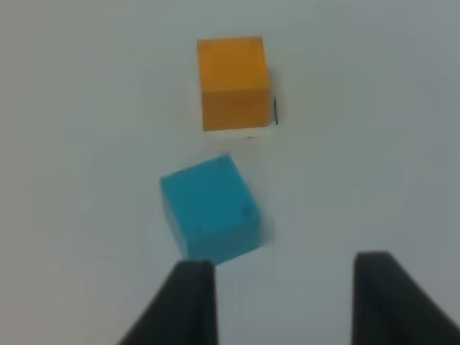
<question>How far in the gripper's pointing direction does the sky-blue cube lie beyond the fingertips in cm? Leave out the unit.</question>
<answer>22.2</answer>
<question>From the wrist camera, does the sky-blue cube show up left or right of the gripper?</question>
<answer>left</answer>
